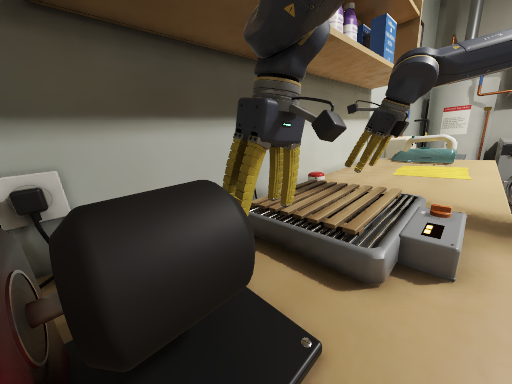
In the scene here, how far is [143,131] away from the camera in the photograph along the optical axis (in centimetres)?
44.1

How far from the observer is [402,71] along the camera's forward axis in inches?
17.10

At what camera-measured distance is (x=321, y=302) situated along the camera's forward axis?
0.26 meters

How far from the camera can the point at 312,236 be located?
0.33 m

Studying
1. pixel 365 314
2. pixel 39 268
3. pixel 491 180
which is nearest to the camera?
pixel 365 314

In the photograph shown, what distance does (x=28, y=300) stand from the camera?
0.436 feet

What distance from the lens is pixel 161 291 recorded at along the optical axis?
4.69 inches

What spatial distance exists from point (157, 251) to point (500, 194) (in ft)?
2.84

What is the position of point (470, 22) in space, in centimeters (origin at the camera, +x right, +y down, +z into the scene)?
(205.0, -162.0, 191.3)

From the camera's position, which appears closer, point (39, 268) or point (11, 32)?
point (11, 32)

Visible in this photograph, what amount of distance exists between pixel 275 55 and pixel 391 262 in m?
0.32

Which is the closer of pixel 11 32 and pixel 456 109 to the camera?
pixel 11 32

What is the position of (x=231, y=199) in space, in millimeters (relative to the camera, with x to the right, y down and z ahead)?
(-21, 6, 172)

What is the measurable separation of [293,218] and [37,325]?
35.3 cm

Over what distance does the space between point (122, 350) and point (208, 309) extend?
0.06 m

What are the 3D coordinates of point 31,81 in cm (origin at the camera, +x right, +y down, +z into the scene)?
(-36.3, -17.9, 32.3)

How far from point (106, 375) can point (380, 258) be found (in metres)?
0.32

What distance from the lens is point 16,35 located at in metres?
0.31

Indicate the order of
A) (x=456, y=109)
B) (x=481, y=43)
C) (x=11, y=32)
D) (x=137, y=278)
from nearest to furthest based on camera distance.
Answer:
(x=137, y=278) → (x=11, y=32) → (x=481, y=43) → (x=456, y=109)

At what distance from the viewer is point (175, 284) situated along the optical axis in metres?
0.12

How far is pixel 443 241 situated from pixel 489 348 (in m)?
0.12

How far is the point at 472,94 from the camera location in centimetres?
188.6

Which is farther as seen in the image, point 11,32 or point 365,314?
point 11,32
